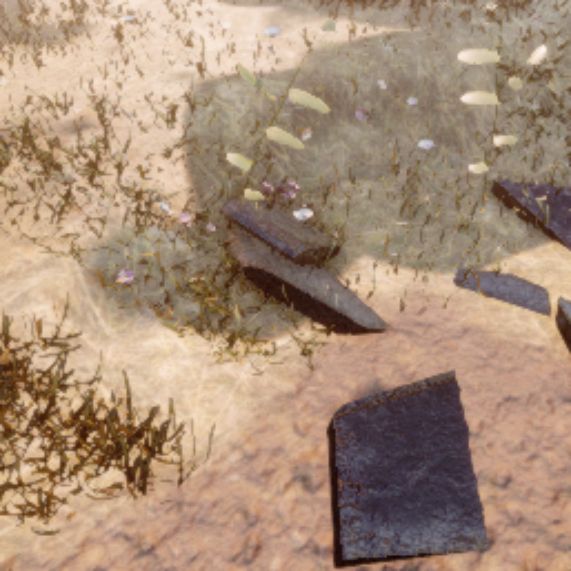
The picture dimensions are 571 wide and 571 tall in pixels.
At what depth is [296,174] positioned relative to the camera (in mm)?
9111

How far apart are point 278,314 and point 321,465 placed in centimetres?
162

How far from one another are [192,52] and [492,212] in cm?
454

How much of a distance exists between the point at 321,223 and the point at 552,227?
2609mm

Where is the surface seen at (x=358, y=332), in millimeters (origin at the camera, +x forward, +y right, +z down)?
(6679, 729, 430)

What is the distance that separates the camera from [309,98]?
7.10 m

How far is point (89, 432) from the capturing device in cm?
604

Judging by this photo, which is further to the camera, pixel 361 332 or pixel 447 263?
pixel 447 263

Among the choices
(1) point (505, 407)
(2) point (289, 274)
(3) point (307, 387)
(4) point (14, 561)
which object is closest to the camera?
(4) point (14, 561)

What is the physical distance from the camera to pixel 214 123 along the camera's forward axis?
8577mm

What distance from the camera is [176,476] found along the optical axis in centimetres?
585

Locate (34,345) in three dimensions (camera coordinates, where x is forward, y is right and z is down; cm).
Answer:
(695, -217, 52)

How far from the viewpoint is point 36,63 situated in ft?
32.8

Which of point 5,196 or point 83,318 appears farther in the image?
point 5,196

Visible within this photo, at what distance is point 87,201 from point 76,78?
257cm

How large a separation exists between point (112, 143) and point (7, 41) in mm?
4067

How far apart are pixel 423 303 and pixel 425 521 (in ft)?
8.06

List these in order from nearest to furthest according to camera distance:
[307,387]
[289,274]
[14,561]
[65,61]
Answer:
[14,561], [307,387], [289,274], [65,61]

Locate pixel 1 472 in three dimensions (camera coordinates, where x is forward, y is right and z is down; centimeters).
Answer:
(599, -209, 142)

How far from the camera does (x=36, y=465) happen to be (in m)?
6.06

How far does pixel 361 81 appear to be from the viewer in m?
9.24

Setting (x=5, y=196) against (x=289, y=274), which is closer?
(x=289, y=274)

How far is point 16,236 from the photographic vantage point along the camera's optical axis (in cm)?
791
